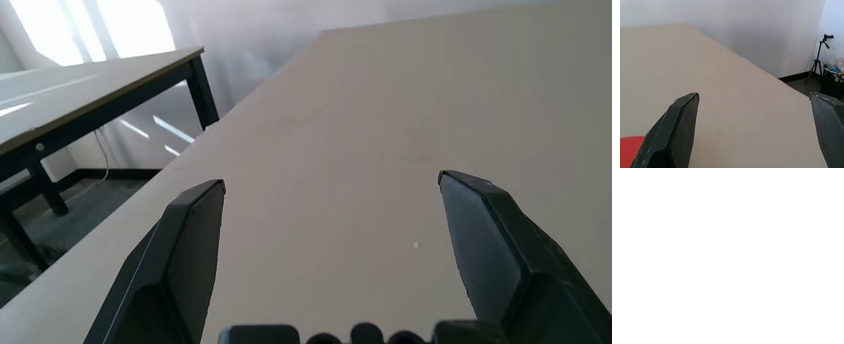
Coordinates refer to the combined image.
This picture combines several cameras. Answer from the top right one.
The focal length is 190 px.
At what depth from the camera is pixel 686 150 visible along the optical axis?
0.315 feet

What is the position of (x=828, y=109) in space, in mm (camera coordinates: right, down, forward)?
(50, 13, 97)

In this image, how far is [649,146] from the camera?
0.077 m

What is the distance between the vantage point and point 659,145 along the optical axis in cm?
7.6

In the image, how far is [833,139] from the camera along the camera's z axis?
0.291 feet

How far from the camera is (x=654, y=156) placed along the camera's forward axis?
7.3cm

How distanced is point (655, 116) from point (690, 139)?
228 millimetres

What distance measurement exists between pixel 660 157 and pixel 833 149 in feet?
0.253

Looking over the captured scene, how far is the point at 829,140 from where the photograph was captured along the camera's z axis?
0.305ft

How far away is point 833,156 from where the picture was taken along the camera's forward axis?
0.087 m

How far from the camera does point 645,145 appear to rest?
77 millimetres

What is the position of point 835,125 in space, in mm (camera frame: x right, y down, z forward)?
(49, 20, 89)
